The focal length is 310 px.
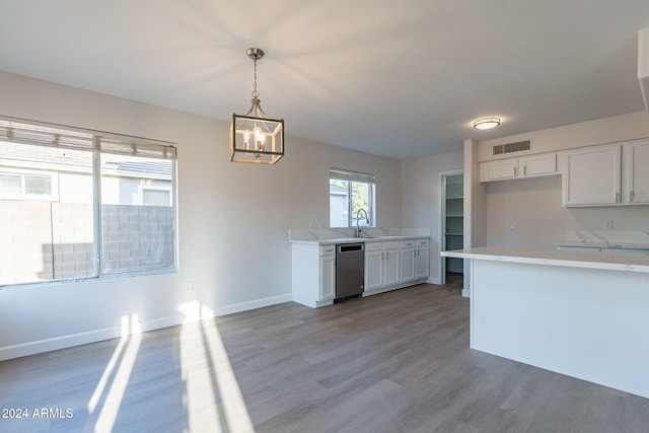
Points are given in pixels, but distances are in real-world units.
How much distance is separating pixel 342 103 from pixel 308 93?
0.45m

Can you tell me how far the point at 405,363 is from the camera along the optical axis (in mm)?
2639

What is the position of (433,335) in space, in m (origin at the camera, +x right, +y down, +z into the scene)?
(1.15, 1.26, 3.29)

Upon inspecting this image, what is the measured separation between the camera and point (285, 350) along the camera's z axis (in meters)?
2.90

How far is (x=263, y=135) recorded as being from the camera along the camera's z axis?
227 centimetres

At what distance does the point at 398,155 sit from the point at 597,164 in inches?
117

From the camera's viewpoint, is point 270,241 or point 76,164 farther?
point 270,241

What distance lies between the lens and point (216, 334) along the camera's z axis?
331 centimetres

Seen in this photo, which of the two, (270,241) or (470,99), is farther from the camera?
(270,241)

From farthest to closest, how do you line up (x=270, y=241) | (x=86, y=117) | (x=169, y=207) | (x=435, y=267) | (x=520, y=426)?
(x=435, y=267) > (x=270, y=241) > (x=169, y=207) > (x=86, y=117) > (x=520, y=426)

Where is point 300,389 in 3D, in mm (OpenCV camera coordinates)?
(-172, 1248, 2234)

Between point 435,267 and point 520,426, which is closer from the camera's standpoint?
point 520,426

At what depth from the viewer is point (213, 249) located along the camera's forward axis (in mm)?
3900

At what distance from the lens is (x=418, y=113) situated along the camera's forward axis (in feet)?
12.1

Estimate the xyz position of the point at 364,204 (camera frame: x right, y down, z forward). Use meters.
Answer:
(0.77, -0.23, 5.93)

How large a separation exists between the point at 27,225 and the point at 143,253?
100 cm

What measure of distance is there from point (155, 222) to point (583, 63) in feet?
14.4

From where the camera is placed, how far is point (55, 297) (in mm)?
2939

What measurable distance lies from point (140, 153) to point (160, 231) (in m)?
0.90

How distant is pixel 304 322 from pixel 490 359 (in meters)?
1.94

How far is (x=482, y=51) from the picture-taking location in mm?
2381

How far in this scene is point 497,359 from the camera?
108 inches

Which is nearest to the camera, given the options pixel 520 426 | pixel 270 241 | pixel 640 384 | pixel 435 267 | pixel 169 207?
pixel 520 426
